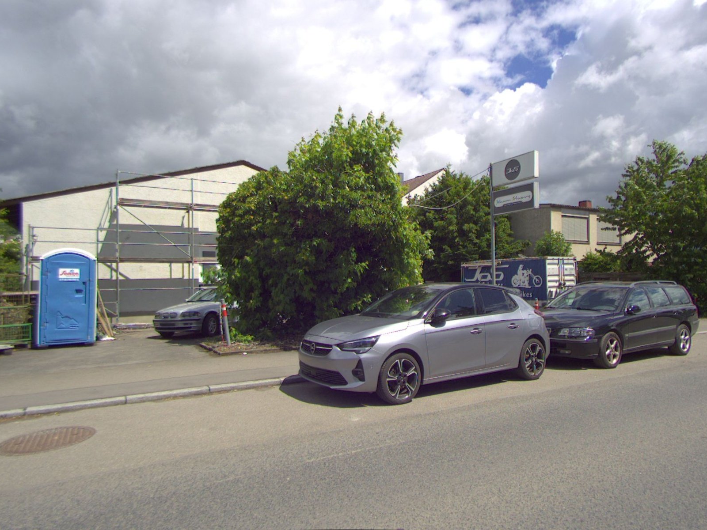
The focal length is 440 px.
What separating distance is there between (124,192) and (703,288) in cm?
2317

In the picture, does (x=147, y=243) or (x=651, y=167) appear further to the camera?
(x=651, y=167)

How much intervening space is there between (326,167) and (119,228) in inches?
407

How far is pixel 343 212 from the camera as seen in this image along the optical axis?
8.19 metres

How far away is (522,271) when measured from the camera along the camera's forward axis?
22752 millimetres

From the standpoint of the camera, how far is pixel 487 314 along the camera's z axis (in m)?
6.19

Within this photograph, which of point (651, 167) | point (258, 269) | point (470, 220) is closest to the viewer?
point (258, 269)

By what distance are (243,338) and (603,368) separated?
666cm

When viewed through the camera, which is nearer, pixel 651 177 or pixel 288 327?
pixel 288 327

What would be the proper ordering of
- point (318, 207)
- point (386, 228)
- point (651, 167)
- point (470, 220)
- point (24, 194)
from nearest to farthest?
1. point (318, 207)
2. point (386, 228)
3. point (24, 194)
4. point (651, 167)
5. point (470, 220)

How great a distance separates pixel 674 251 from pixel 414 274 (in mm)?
14564

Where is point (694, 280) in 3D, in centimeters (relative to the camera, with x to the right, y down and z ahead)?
(1386, 60, 1769)

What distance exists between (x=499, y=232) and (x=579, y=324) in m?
20.6

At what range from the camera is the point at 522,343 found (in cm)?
663

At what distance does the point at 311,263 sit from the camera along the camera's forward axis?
29.7ft

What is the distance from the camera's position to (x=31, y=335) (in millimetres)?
11336

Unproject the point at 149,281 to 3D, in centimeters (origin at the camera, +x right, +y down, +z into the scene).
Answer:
(-784, 61, 1670)

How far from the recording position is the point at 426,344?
5.49 metres

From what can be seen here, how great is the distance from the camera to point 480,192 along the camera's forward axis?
28.0 metres

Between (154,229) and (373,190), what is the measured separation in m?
10.6

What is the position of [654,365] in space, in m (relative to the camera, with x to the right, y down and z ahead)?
(5.14, 1.64, 7.43)

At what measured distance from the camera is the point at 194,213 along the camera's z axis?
1759 centimetres

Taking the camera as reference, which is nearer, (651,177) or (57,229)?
(57,229)
